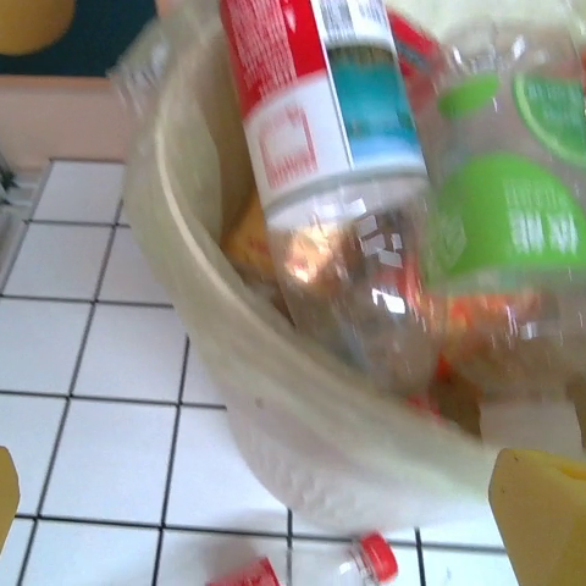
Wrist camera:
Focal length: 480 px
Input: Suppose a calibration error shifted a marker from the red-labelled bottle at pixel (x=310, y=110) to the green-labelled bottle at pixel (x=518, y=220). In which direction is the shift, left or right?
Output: Right.
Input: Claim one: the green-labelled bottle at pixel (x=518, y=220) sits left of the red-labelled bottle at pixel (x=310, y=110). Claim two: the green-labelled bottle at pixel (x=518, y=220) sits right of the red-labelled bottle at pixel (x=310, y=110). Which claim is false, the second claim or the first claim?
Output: The first claim.
